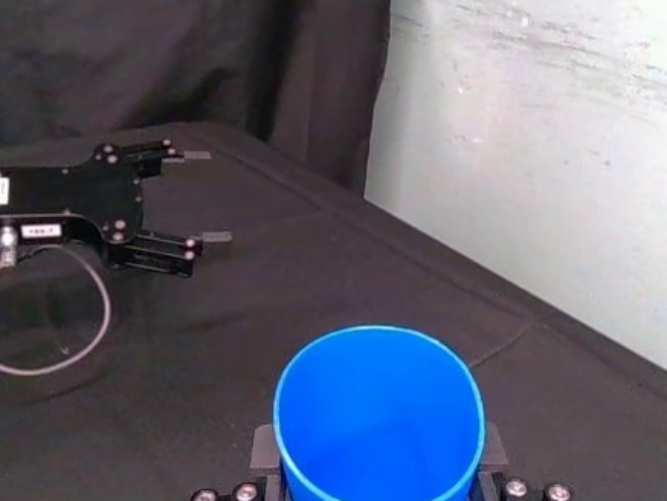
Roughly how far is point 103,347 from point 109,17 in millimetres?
488

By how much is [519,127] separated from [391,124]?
253 millimetres

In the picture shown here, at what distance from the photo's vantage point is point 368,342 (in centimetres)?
18.1

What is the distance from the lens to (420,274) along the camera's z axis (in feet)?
1.81

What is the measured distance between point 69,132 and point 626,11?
27.56 inches

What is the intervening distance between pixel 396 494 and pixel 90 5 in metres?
0.72

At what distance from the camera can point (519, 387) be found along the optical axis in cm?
42.7

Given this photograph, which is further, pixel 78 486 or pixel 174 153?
pixel 174 153

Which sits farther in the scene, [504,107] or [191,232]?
[504,107]

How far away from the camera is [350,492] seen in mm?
209

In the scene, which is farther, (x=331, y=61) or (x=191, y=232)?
(x=331, y=61)

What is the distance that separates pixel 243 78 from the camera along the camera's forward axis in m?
0.84

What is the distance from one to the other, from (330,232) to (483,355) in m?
0.21

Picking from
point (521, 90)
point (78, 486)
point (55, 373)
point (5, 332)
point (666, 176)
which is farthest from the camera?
point (521, 90)

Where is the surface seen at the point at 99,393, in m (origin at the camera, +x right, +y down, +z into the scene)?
(-0.153, 0.094, 0.393)

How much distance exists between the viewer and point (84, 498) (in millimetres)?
324

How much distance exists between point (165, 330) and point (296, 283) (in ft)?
0.40

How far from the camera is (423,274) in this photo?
0.55 metres

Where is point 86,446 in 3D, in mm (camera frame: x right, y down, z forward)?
(-146, 116, 353)

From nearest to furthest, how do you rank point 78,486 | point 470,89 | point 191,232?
1. point 78,486
2. point 191,232
3. point 470,89

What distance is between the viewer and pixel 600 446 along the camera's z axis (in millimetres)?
383

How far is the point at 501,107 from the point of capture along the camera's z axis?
0.82 m

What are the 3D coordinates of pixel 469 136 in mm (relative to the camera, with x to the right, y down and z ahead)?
(199, -167, 880)
